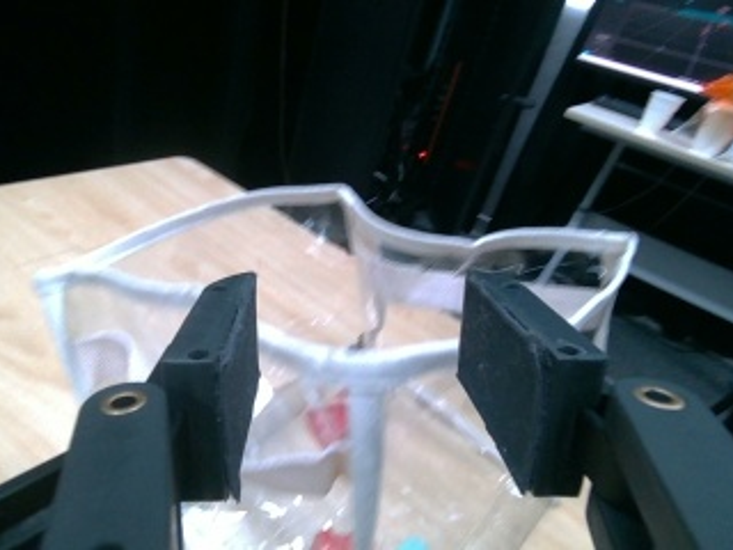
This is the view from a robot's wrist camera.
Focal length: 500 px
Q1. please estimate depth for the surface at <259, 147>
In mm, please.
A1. 1693 mm.

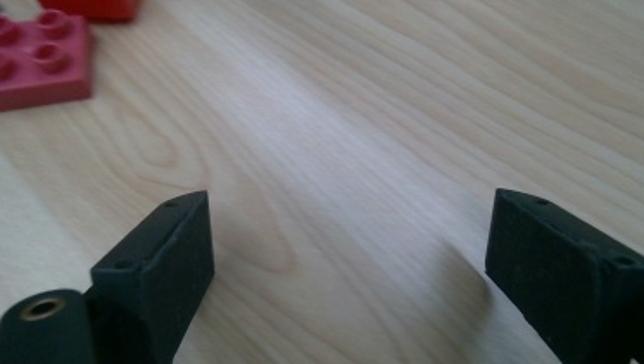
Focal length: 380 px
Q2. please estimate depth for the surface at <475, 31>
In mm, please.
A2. 155 mm.

